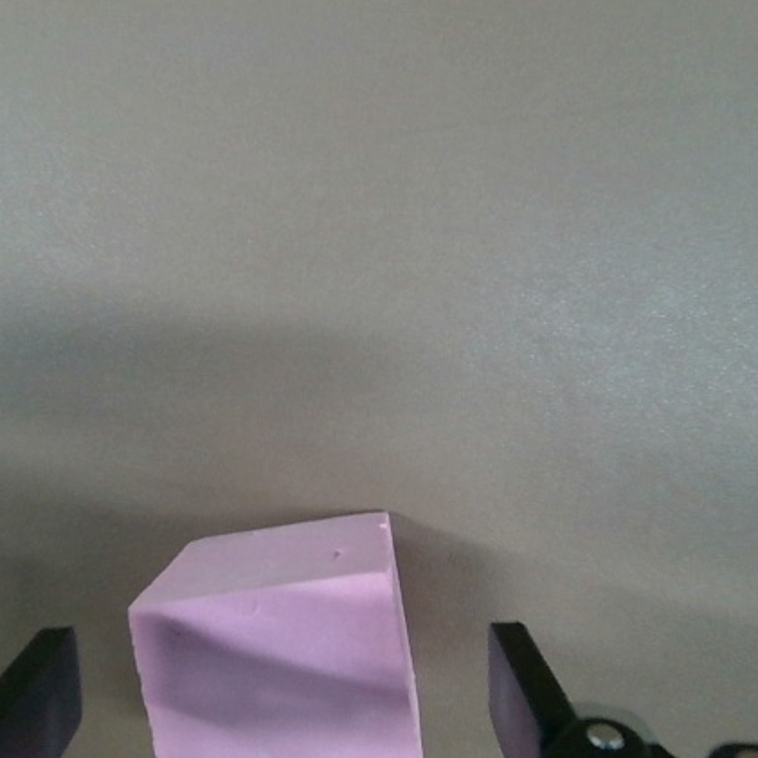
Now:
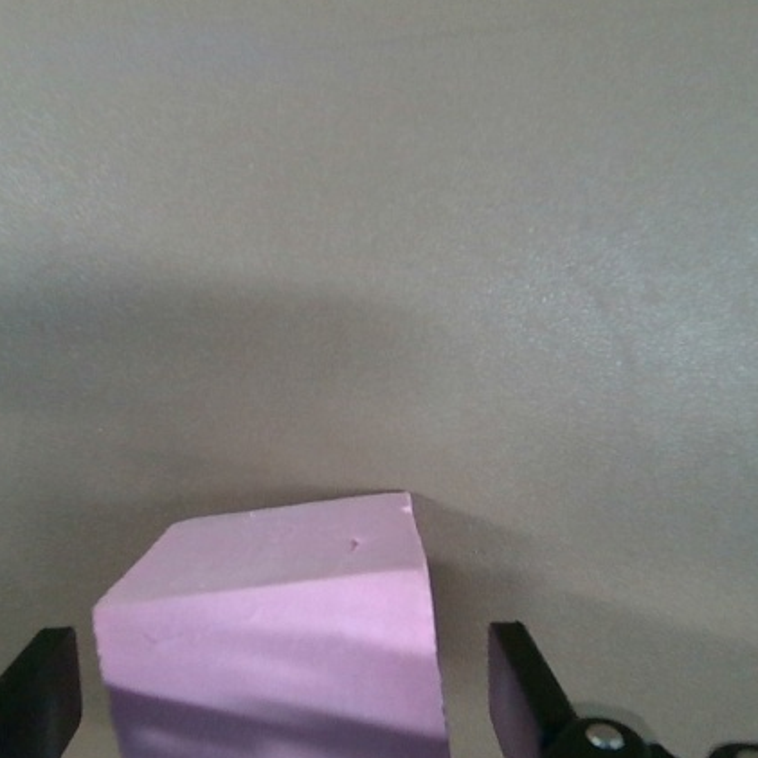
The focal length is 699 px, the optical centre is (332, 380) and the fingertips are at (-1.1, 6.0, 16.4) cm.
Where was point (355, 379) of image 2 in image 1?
[341, 416]
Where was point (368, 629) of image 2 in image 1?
[346, 620]
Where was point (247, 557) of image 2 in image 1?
[250, 566]
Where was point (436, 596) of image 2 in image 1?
[406, 595]
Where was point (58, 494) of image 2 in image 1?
[87, 513]
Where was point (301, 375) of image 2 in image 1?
[296, 413]
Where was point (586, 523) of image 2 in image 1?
[538, 535]
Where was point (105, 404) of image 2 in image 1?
[126, 434]
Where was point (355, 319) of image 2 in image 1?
[340, 366]
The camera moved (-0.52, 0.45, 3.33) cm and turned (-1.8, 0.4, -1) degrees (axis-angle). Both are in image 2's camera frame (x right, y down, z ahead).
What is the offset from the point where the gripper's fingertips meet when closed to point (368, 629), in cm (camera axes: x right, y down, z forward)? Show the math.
In image 1: (346, 620)
Lens distortion: small
With the camera's turn undone = (346, 620) rotated by (1.8, -0.4, 1) degrees = (337, 596)
Shift in y = 596 − 629 = -33 px
Pixels from centre = 596 − 380 = 216 px
Depth = (focal length × move down − pixels from centre × move ahead) ÷ shift = (699 × 0.45 − 216 × 3.33) ÷ (-33) = (314.55 − 719.28) ÷ (-33) = -404.73 ÷ (-33) = 12.3 cm
Right of the camera = (x − centre x) × depth ÷ focal length = (368 − 332) × 12.3 ÷ 699 = 0.6 cm
Down from the camera = (y − centre y) × depth ÷ focal length = (629 − 380) × 12.3 ÷ 699 = 4.4 cm
Offset = (right, down, depth) − fingertips = (0.6, 4.4, 12.3) − (-1.1, 6.0, 16.4) = (1.7, -1.6, -4.1) cm
Would closing now pinch that exact spot? no
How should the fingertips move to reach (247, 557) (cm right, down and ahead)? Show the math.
In image 1: (250, 566)
Lens distortion: small
With the camera's turn undone = (250, 566) rotated by (1.8, -0.4, 1) degrees = (243, 541)
Shift in y = 541 − 557 = -16 px
Pixels from centre = 541 − 380 = 161 px
Depth = (focal length × move down − pixels from centre × move ahead) ÷ shift = (699 × 0.45 − 161 × 3.33) ÷ (-16) = (314.55 − 536.13) ÷ (-16) = -221.58 ÷ (-16) = 13.8 cm
Right of the camera = (x − centre x) × depth ÷ focal length = (247 − 332) × 13.8 ÷ 699 = -1.7 cm
Down from the camera = (y − centre y) × depth ÷ focal length = (557 − 380) × 13.8 ÷ 699 = 3.5 cm
Offset = (right, down, depth) − fingertips = (-1.7, 3.5, 13.8) − (-1.1, 6.0, 16.4) = (-0.6, -2.5, -2.6) cm
Would closing now pinch that exact spot? no
